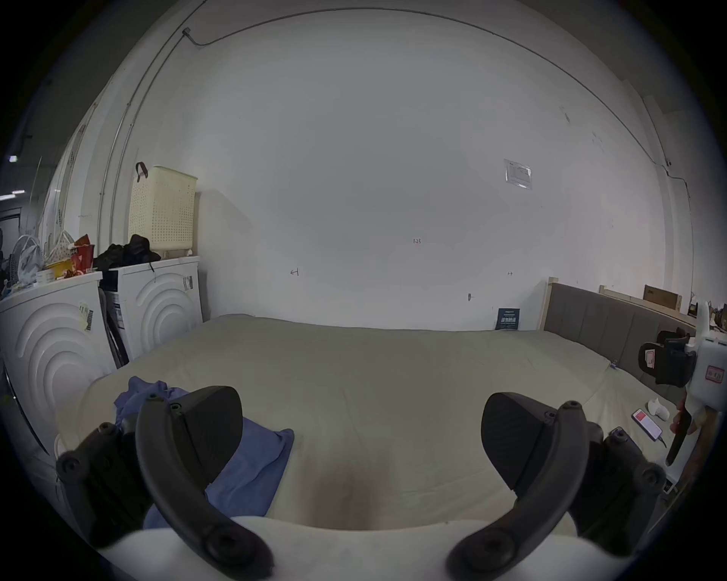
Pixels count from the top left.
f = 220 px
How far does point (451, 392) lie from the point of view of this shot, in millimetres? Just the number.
560
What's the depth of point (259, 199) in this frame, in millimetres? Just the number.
1059
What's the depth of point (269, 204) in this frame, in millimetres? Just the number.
1065
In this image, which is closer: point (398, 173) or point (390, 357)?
point (390, 357)
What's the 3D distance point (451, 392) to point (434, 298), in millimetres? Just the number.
656
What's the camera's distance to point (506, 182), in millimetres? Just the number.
1012
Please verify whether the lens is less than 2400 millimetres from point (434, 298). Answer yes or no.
yes
